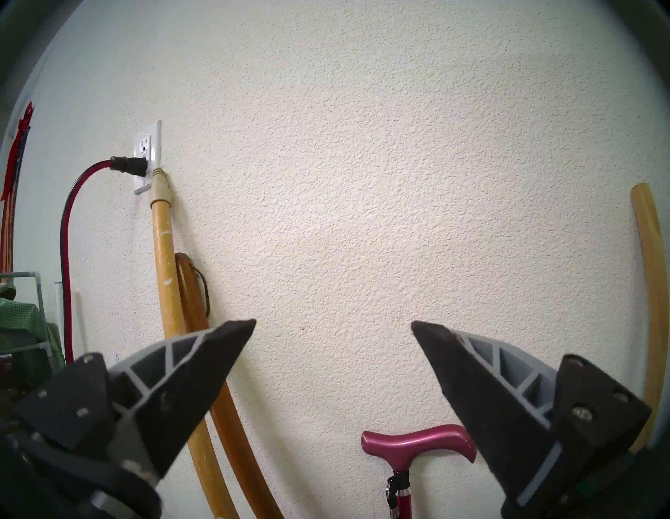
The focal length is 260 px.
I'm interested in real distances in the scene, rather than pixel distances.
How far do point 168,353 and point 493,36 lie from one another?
1.318ft

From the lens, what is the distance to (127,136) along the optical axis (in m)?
0.403

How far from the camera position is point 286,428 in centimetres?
30.3

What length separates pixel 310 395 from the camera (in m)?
0.293

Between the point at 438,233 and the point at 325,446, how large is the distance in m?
0.282

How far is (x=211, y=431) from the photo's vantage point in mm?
336

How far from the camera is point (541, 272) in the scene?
223 mm

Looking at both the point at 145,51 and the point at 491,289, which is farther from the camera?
the point at 145,51

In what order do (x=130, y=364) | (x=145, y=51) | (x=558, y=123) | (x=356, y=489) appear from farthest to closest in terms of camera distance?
(x=145, y=51) > (x=356, y=489) > (x=558, y=123) > (x=130, y=364)

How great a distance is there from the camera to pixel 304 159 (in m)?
0.297

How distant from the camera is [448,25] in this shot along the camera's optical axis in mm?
245

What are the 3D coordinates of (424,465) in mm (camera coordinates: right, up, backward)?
(103, -234, -251)

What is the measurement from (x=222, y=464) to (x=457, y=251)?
442 mm

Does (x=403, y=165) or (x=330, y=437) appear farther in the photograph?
(x=330, y=437)

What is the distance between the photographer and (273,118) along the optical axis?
310 mm

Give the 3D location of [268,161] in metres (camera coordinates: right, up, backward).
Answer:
(-0.080, 0.121, -0.311)

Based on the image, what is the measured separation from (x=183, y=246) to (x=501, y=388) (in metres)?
0.397

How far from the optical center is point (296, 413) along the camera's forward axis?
29.9 cm

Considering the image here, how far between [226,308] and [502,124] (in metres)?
0.387

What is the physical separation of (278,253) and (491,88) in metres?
0.300

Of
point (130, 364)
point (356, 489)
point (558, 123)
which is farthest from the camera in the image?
point (356, 489)

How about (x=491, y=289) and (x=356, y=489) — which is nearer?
(x=491, y=289)

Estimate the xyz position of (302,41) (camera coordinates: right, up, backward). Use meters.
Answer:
(-0.040, 0.287, -0.299)
